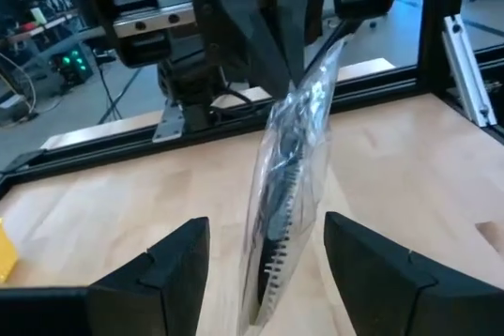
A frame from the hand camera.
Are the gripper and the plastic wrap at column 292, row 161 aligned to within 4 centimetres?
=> Yes.
